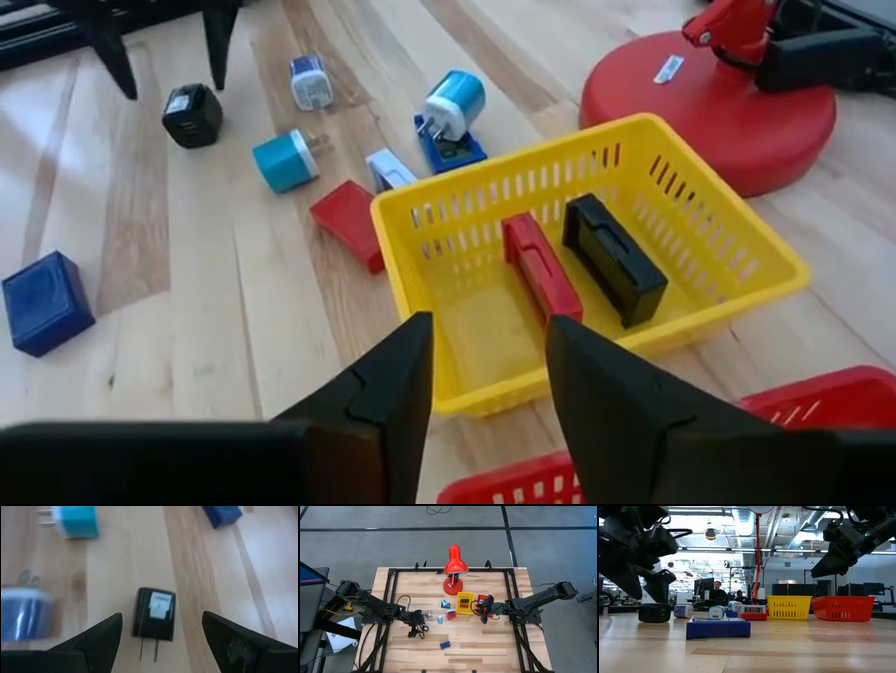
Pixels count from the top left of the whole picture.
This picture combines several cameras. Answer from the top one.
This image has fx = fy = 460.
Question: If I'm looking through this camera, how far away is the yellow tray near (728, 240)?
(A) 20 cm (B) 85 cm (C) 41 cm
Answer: A

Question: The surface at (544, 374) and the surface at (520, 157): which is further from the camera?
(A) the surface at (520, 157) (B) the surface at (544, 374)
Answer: A

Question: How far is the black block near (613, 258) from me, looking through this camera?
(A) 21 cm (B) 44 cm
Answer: A

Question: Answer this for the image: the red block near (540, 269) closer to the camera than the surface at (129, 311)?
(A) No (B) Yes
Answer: B

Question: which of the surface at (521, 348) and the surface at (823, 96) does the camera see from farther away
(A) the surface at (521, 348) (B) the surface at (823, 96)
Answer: B

